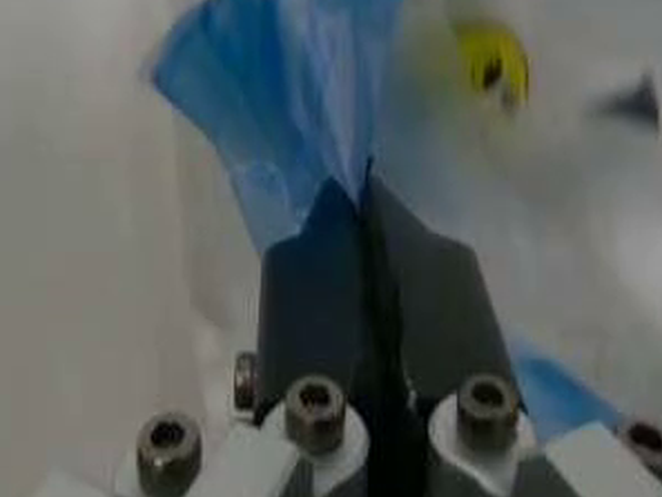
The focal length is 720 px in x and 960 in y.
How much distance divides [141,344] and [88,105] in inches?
5.09

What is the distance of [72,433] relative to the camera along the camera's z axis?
1.643 feet

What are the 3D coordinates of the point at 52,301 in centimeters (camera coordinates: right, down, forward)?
(-18.7, 2.7, 47.5)

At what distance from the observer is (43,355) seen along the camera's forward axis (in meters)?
0.48

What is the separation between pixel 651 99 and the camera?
48.1 centimetres

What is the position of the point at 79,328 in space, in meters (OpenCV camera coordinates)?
(-0.171, 0.041, 0.485)

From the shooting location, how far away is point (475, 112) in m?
0.48

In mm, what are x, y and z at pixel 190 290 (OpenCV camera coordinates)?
(-89, 20, 456)

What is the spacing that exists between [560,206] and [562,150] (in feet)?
0.09

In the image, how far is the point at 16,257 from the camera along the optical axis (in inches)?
18.19

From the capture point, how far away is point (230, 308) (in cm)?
46.2

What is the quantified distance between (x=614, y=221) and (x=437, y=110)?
136mm

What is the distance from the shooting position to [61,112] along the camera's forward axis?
1.472 feet

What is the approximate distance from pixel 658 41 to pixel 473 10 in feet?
0.39

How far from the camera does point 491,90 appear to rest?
47.5 cm

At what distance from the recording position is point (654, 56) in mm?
474

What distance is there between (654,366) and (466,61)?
20.9 cm

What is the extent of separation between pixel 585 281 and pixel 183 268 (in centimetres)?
27.2
